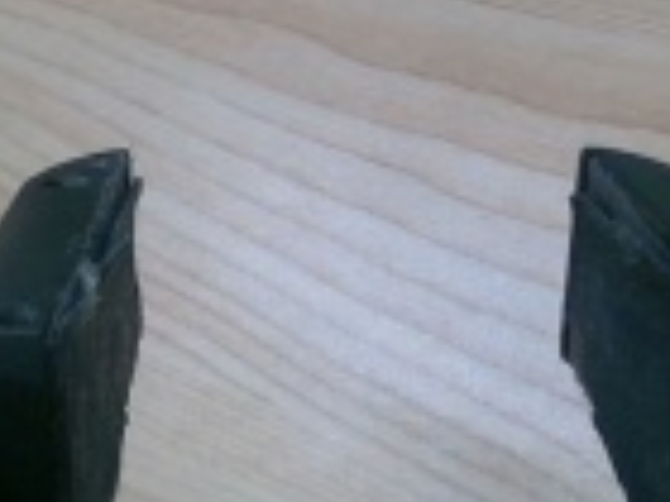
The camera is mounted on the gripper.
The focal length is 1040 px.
- the depth at pixel 203,403?
- roughly 17.8 centimetres
- Pixel 107,289 — depth?
- roughly 8.4 centimetres
- Range to pixel 279,64?
- roughly 21.0 centimetres
- Depth check: is pixel 289,150 in front of pixel 485,327 from the camera's point of view? (Y/N)
- N
- What is the direct line distance between pixel 279,64 and pixel 107,289?
- roughly 13.3 centimetres
- Could you estimate how far pixel 236,456 is from the camera?
- roughly 17.1 centimetres
- Guess how far pixel 471,98 is from the lens.
- roughly 19.0 centimetres
- Tell me the distance between pixel 236,456 and pixel 203,403.
- roughly 1.2 centimetres
